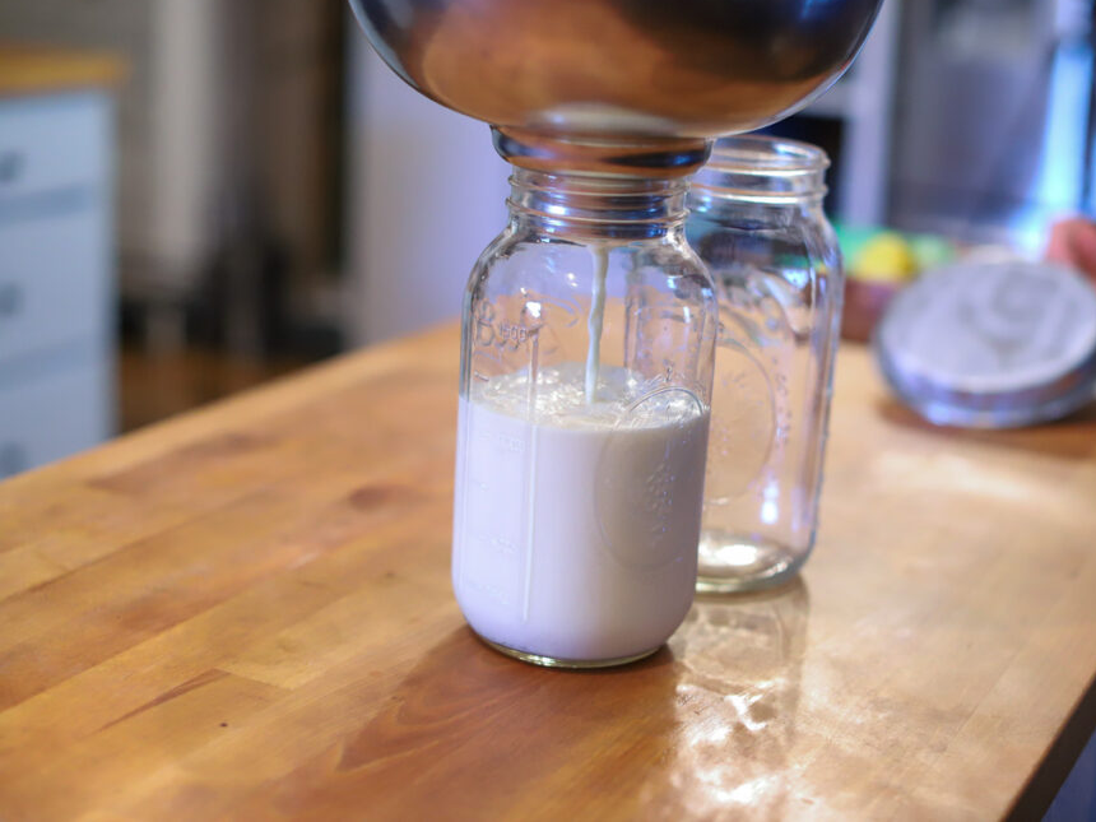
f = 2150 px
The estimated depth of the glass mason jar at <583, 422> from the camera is 974 mm.
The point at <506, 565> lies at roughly 990 mm from the camera.
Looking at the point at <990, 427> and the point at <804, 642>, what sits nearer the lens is the point at <804, 642>.
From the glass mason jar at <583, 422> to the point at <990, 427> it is 441 mm.
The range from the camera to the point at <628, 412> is 984 mm.
